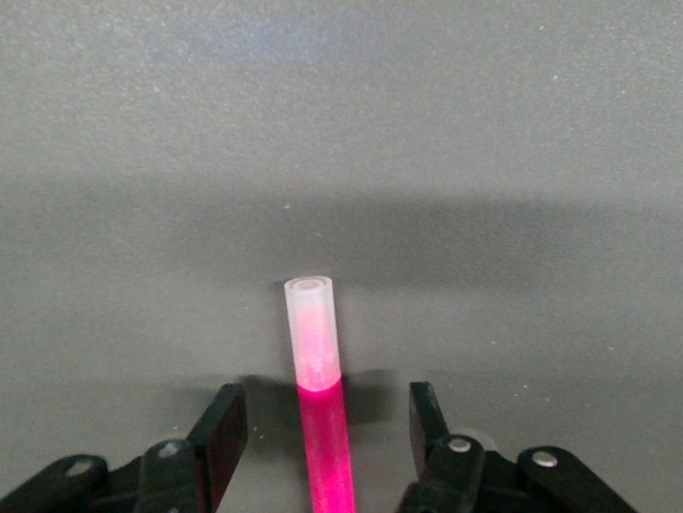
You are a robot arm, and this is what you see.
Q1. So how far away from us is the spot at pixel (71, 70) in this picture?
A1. 13.4cm, roughly.

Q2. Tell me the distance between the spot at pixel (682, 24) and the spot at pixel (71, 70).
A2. About 18.4cm apart.

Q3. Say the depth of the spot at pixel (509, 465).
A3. I'd say 11.3cm.

